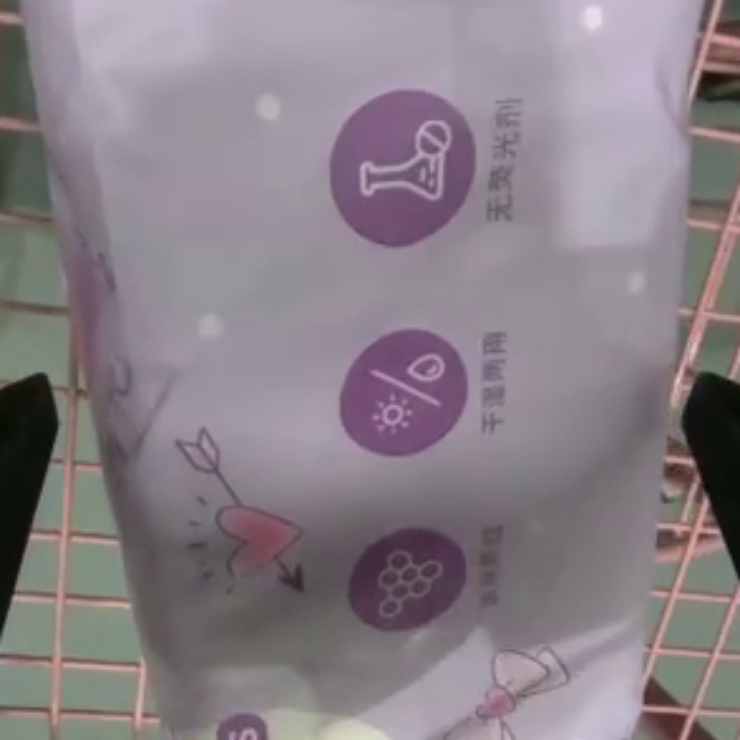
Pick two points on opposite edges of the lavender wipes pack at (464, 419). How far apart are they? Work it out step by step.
Physical size ≈ 8.8 cm
Edge pixels: (96, 419), (665, 419)
Size in pixels = 665 - 96 = 569 px
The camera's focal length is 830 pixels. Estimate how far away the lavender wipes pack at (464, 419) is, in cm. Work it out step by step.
Depth = focal length × physical size / size in pixels = 830 × 8.8 / 569 = 12.8 cm
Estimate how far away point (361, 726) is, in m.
0.140
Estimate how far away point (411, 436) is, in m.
0.122
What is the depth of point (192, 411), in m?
0.116
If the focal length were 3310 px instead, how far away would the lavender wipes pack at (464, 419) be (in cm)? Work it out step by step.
Depth = focal length × physical size / size in pixels = 3310 × 8.8 / 569 = 51.2 cm
